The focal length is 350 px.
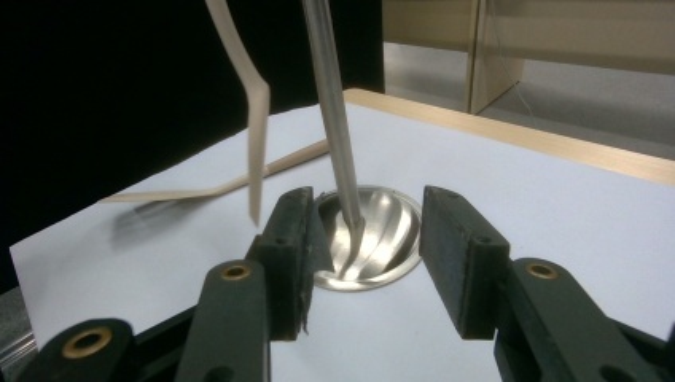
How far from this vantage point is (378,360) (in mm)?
249

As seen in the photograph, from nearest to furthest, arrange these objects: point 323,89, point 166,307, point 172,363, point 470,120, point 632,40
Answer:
1. point 172,363
2. point 323,89
3. point 166,307
4. point 470,120
5. point 632,40

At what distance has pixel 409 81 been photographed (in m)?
2.293

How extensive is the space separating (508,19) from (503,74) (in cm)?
46.7

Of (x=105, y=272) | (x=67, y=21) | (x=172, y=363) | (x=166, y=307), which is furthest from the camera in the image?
(x=67, y=21)

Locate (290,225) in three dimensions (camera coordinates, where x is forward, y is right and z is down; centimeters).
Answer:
(8.2, -1.1, 0.8)

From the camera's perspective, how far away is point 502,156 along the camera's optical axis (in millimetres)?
421

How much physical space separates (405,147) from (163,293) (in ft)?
1.091

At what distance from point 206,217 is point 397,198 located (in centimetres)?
22.1

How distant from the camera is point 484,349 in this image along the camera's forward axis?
0.244 metres

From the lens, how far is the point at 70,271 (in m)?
0.363

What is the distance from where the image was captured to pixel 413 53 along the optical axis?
273.6cm

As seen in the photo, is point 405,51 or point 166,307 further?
point 405,51

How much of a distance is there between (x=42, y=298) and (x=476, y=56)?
181.5 centimetres

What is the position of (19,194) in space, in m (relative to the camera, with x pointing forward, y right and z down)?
(0.810, -0.747, 0.009)

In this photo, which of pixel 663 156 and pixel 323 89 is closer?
pixel 323 89

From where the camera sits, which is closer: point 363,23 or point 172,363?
point 172,363

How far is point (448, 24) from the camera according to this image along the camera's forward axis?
1.671 m

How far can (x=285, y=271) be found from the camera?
2.91 inches

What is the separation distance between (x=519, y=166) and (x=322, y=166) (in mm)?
239

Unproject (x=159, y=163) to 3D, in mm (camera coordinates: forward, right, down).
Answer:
(961, -492, -78)

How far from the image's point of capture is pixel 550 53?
4.788ft

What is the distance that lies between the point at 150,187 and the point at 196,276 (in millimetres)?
201
